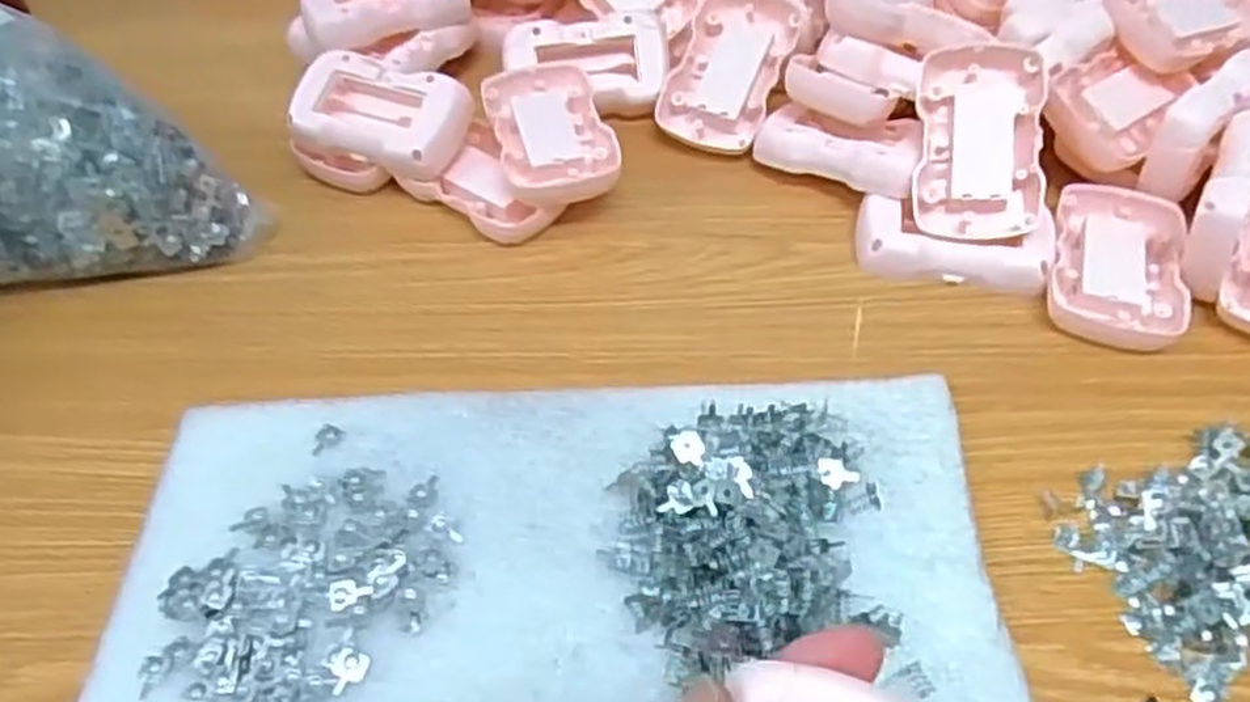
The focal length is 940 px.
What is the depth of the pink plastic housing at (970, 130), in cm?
42.4
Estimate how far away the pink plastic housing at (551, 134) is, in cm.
45.7
